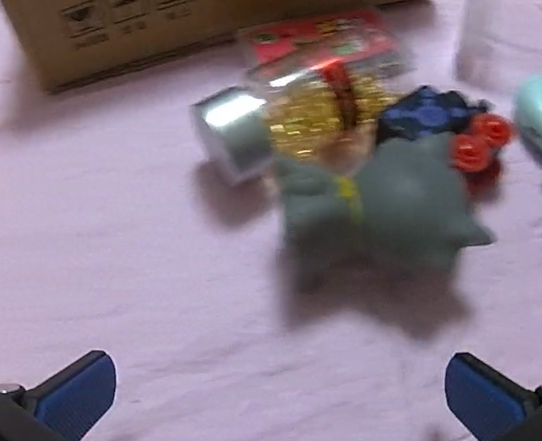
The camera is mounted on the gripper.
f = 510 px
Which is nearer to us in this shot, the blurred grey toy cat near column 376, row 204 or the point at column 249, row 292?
blurred grey toy cat near column 376, row 204
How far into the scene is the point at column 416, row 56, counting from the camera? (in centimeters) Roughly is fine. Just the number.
27
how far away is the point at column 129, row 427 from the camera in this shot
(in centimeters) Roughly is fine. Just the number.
17
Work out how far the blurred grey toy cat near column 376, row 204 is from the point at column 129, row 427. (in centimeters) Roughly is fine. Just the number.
12
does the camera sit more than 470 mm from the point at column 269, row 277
no
